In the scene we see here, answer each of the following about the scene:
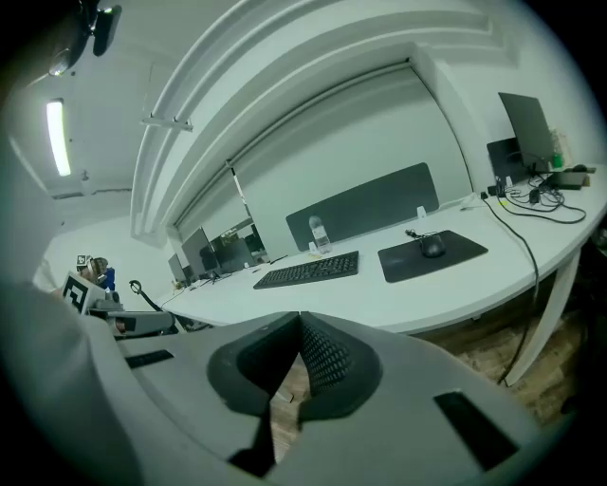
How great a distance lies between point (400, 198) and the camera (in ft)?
1.942

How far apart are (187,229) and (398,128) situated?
9.194ft

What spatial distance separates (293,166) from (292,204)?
29.6 centimetres

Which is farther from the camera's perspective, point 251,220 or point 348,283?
point 251,220

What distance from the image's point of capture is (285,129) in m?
0.961

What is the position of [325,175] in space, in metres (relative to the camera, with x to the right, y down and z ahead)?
(0.153, -0.478, 0.953)

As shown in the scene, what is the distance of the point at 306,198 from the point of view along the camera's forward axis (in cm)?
105.7

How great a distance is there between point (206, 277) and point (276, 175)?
53.59 inches

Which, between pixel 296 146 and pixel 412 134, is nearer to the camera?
pixel 412 134

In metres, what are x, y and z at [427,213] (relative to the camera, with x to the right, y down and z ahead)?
(0.592, -0.143, 0.559)

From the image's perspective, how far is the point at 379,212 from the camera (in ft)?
2.122

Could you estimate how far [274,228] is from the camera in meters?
1.245

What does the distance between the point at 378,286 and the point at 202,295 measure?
1056 mm

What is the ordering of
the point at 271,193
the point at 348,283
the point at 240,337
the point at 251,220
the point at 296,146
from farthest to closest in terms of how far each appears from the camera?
the point at 251,220 → the point at 271,193 → the point at 296,146 → the point at 348,283 → the point at 240,337

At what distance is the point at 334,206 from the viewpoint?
28.36 inches

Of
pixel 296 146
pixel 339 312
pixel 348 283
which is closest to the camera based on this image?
pixel 339 312

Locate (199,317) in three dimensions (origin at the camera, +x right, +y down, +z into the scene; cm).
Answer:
(-45.7, 32.8, 50.5)

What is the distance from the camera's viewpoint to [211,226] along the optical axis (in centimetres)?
162.1

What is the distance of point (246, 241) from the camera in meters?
1.045

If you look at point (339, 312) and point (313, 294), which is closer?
point (339, 312)

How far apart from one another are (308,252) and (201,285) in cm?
115.4

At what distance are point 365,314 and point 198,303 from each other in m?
0.894

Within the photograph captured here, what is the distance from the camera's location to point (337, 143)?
859 millimetres
